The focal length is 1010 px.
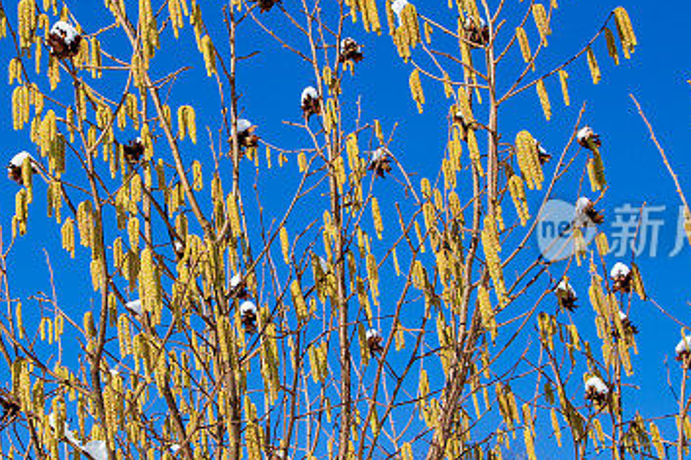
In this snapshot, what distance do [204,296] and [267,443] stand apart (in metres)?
0.38

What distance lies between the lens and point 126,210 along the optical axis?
91.2 inches

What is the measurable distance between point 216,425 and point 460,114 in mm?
939

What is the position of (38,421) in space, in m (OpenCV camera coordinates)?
(-0.64, 0.40, 2.06)

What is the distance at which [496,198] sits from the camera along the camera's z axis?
95.1 inches

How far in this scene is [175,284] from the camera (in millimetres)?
2290

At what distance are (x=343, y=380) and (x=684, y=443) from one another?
976 millimetres

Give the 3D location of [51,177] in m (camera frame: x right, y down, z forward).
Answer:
(-0.65, -0.12, 2.19)

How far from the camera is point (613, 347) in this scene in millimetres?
2687

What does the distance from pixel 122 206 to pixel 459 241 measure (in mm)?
784

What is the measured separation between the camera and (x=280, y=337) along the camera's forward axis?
249 cm

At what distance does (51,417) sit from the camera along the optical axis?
2.19 meters

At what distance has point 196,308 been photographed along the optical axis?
2436 millimetres

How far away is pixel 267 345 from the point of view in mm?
2361

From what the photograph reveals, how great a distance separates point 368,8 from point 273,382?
3.15 feet

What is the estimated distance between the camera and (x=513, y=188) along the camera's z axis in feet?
7.73

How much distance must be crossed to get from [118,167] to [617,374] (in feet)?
4.53

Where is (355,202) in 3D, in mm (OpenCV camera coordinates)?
(21, -70, 2631)
